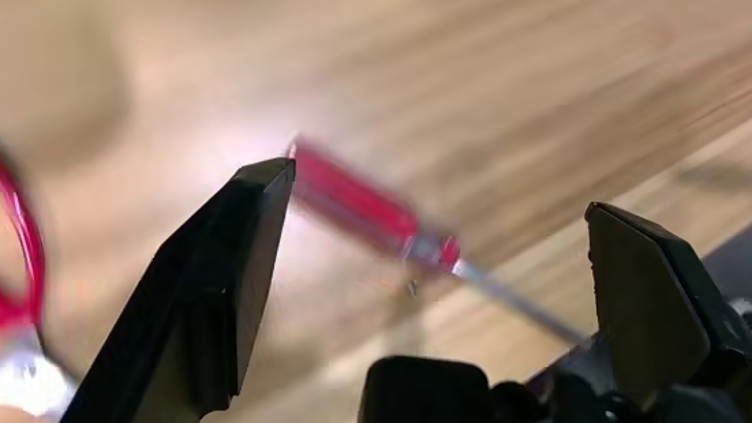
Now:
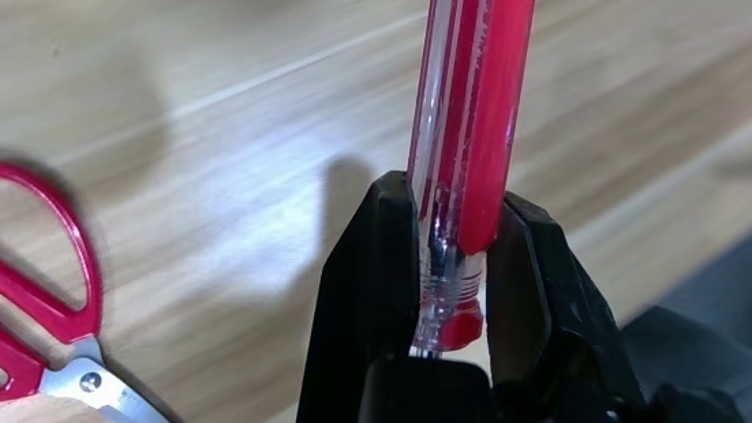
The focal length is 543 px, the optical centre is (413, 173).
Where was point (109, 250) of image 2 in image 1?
[57, 227]
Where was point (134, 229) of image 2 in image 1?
[85, 207]
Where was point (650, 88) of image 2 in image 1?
[640, 86]
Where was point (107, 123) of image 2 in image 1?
[60, 88]
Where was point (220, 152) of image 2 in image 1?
[186, 127]
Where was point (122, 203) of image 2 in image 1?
[72, 178]
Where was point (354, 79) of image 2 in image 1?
[335, 58]
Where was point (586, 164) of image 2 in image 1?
[573, 161]
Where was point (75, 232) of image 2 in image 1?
[17, 207]
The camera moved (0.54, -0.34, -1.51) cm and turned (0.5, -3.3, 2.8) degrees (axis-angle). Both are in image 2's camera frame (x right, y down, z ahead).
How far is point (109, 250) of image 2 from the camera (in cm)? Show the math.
Match in image 1: (57, 227)
Lens distortion: small
With the camera's turn undone = (57, 227) rotated by (-0.5, 3.3, -2.8) degrees = (103, 246)
Shift in x = 103 - 109 = -6 px, too small to triangulate
Depth by eye ~ 23.2 cm
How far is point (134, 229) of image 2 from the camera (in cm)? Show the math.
Match in image 1: (85, 207)
Lens distortion: small
With the camera's turn undone = (85, 207) rotated by (-0.5, 3.3, -2.8) degrees = (128, 225)
Shift in x = 128 - 134 = -6 px, too small to triangulate
Depth by eye ~ 23.5 cm
